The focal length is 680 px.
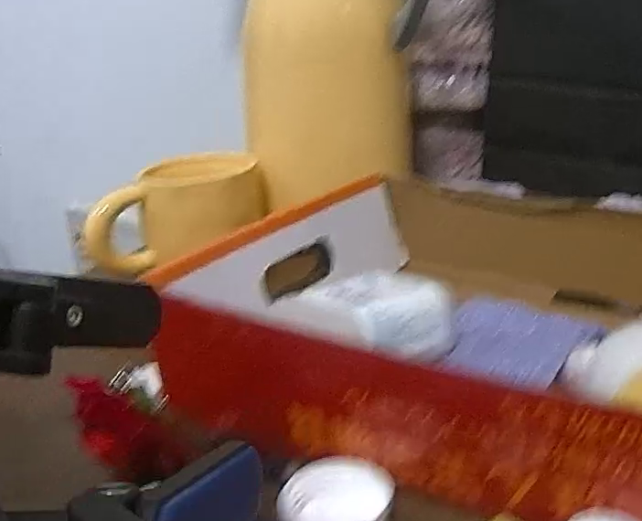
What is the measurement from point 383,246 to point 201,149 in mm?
627

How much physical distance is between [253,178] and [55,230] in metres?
1.063

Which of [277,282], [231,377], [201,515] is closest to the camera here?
[201,515]

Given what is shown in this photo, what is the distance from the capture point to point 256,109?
0.544 meters

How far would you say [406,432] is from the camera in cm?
24.4

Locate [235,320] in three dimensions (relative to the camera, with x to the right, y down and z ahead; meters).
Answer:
(-0.035, 0.024, 0.276)

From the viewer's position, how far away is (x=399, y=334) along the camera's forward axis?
0.327 meters

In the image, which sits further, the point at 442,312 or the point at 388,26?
the point at 388,26

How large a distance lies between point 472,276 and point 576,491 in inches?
10.33

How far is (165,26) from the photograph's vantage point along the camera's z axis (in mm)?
1022

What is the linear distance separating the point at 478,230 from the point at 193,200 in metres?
0.202

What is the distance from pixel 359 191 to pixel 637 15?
0.898ft

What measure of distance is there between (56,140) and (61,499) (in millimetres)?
1190

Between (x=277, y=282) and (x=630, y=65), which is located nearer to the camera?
(x=277, y=282)

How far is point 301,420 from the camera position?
27.5 cm

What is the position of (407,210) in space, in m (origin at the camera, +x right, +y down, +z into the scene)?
(0.060, -0.035, 0.477)

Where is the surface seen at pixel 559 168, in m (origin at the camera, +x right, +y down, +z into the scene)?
(0.206, -0.082, 0.568)

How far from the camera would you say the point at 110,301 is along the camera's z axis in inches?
7.02

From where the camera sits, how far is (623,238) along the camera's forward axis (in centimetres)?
39.2

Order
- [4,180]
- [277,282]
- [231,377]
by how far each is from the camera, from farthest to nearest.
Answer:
[4,180] → [277,282] → [231,377]

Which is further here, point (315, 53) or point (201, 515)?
point (315, 53)

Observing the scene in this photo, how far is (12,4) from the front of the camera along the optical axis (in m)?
1.342

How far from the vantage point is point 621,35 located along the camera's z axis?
50.0cm
